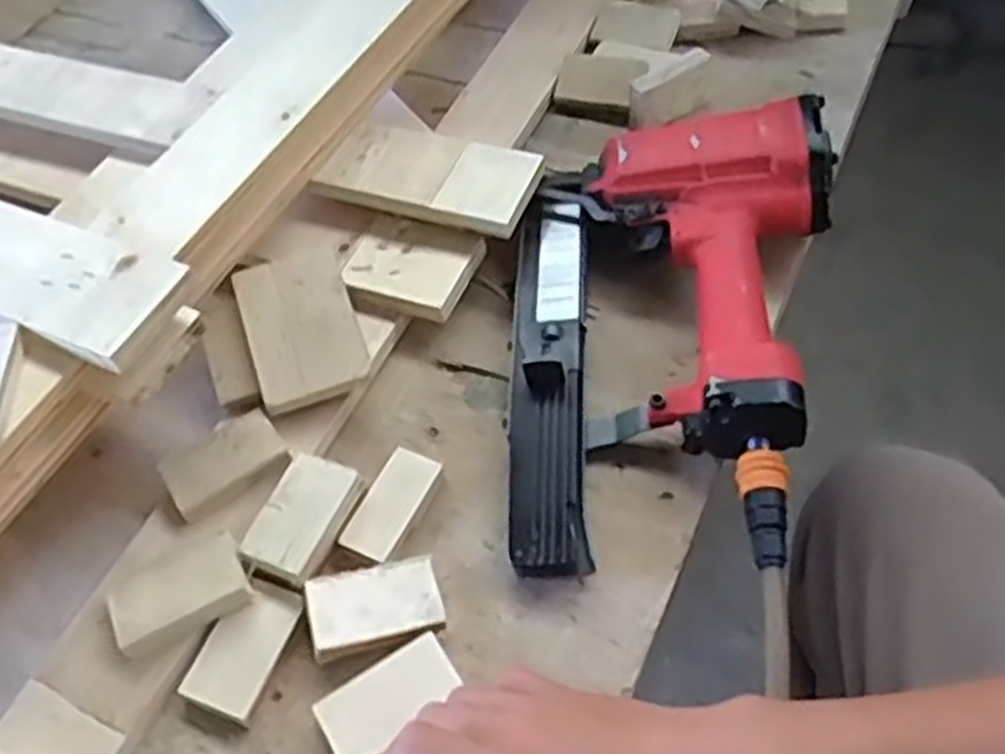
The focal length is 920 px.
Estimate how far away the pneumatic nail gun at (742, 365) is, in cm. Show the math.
Endpoints: (775, 100), (760, 567)
Real size ≈ 29.2 cm
Size in the image = sqrt((775 - 760)^2 + (567 - 100)^2) = 467 px
Depth = focal length * real size / size in the image = 920 * 29.2 / 467 = 57.5 cm
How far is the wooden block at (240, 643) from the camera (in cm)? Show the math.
Endpoints: (274, 584), (209, 710)
Real size ≈ 7.8 cm
Size in the image = sqrt((274 - 209)^2 + (710 - 584)^2) = 142 px
Depth = focal length * real size / size in the image = 920 * 7.8 / 142 = 50.5 cm
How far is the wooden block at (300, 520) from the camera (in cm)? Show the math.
Endpoints: (333, 461), (266, 574)
Real size ≈ 7.6 cm
Size in the image = sqrt((333 - 266)^2 + (574 - 461)^2) = 131 px
Depth = focal length * real size / size in the image = 920 * 7.6 / 131 = 53.4 cm
